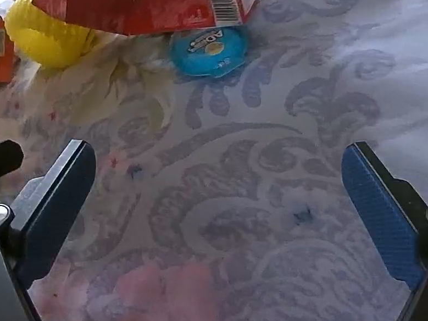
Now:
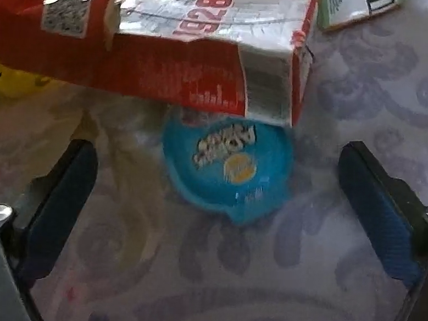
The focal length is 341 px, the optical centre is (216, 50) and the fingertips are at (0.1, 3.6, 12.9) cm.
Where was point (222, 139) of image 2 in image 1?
[203, 38]
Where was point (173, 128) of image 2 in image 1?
[175, 42]
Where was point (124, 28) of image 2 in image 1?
out of view
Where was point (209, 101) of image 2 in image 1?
[194, 21]
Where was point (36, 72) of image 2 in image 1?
[89, 27]
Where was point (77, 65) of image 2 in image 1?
[114, 15]
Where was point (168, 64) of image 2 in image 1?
[168, 4]
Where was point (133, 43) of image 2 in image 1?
out of view
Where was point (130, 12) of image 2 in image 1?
out of view
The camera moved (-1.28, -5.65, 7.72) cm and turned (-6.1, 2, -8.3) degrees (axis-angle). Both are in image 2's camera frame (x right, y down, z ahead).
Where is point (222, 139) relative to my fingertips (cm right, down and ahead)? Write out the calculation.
In image 1: (203, 38)
Lens distortion: small
Corrected for the turn = (203, 38) rotated by (6.1, -2, 8.3) degrees = (195, -1)
Disparity in y = -1 - 139 = -140 px
Pixels from centre = -1 - 50 = -51 px
Depth = (focal length · move down - pixels from centre · move ahead) / disparity = (341 · (-5.65) - (-51) · 7.72) / (-140) = (-1926.65 - (-393.72)) / (-140) = -1532.93 / (-140) = 10.9 cm
Right of the camera = (x - centre x) · depth / focal length = (222 - 216) · 10.9 / 341 = 0.2 cm
Down from the camera = (y - centre y) · depth / focal length = (139 - 50) · 10.9 / 341 = 2.8 cm
From the fingertips = (right, down, depth) - fingertips = (0.2, 2.8, 10.9) - (0.1, 3.6, 12.9) = (0.1, -0.8, -2.0) cm
If I closed now, would that point be between the fingertips? maybe
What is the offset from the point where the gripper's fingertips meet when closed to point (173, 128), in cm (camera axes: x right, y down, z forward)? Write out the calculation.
In image 1: (175, 42)
Lens distortion: small
Corrected for the turn = (175, 42) rotated by (6.1, -2, 8.3) degrees = (167, -1)
Disparity in y = -1 - 128 = -129 px
Pixels from centre = -1 - 50 = -51 px
Depth = (focal length · move down - pixels from centre · move ahead) / disparity = (341 · (-5.65) - (-51) · 7.72) / (-129) = (-1926.65 - (-393.72)) / (-129) = -1532.93 / (-129) = 11.9 cm
Right of the camera = (x - centre x) · depth / focal length = (173 - 216) · 11.9 / 341 = -1.5 cm
Down from the camera = (y - centre y) · depth / focal length = (128 - 50) · 11.9 / 341 = 2.7 cm
From the fingertips = (right, down, depth) - fingertips = (-1.5, 2.7, 11.9) - (0.1, 3.6, 12.9) = (-1.6, -0.9, -1.0) cm
If I closed now, would that point be between the fingertips? maybe
